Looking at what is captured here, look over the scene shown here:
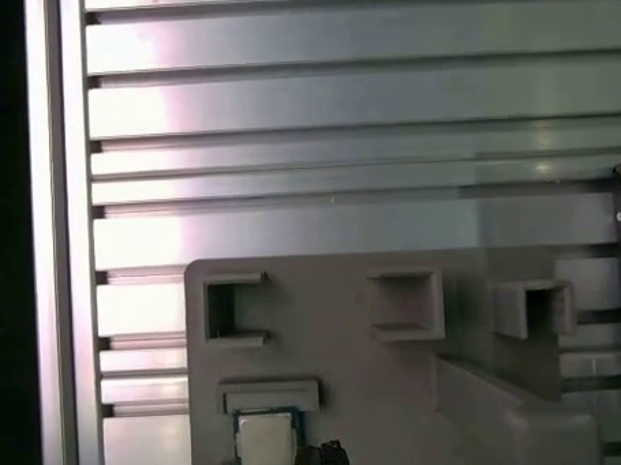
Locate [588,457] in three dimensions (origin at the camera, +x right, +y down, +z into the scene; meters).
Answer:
(0.091, 0.074, 0.176)

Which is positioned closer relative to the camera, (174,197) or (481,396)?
(481,396)

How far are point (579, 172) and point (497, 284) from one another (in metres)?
0.088

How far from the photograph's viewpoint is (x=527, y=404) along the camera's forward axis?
193 mm

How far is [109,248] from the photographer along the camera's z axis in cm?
32.1

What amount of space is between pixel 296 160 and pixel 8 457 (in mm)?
1174

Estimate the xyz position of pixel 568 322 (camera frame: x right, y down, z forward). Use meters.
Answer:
(0.134, 0.047, 0.282)

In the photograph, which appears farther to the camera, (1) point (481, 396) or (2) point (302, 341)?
(2) point (302, 341)

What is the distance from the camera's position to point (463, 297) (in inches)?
12.59

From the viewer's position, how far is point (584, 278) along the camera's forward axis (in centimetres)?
32.9

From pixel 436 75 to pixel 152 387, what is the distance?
0.256 m

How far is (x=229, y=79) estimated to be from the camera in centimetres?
33.2

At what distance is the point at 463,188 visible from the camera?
0.331 metres

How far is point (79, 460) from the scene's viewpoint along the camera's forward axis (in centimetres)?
31.0

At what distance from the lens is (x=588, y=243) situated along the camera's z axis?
0.330m

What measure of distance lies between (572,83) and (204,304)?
0.848ft

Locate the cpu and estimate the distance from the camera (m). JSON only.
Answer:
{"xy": [264, 441], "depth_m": 0.295}

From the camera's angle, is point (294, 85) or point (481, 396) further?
point (294, 85)
